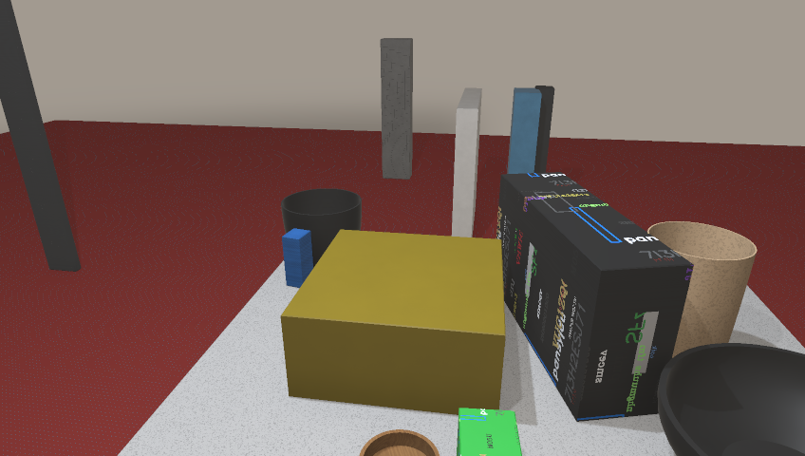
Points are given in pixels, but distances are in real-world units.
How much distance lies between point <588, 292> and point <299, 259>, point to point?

approximately 33.7 centimetres

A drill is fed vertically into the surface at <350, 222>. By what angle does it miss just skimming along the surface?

approximately 3°

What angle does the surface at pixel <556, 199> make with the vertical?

approximately 90°

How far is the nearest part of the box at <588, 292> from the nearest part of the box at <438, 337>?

approximately 1.1 centimetres

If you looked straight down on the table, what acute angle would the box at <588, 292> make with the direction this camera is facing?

approximately 7°

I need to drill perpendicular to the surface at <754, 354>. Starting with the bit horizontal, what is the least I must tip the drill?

approximately 5°

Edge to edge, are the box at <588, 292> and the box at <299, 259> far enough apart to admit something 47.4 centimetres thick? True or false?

false

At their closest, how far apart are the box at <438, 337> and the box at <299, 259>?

approximately 4.9 centimetres

